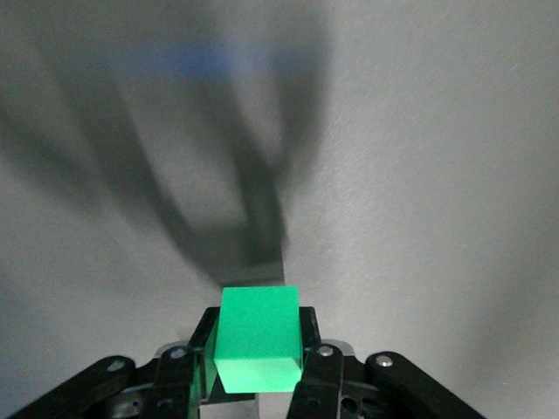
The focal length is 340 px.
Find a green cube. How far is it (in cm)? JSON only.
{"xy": [258, 351], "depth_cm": 13.0}
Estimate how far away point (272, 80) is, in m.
0.12
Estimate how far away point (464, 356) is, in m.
0.25
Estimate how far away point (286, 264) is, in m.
0.17
